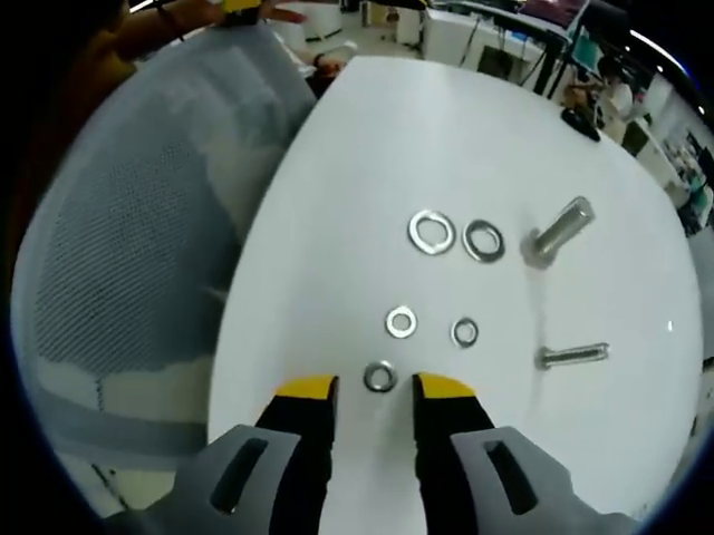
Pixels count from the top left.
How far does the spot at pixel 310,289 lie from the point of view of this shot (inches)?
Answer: 5.7 inches
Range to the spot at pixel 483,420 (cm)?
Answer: 6.6 centimetres
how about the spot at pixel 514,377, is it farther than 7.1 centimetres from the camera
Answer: yes
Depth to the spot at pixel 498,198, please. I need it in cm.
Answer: 17.1 centimetres
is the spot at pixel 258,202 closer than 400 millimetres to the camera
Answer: yes
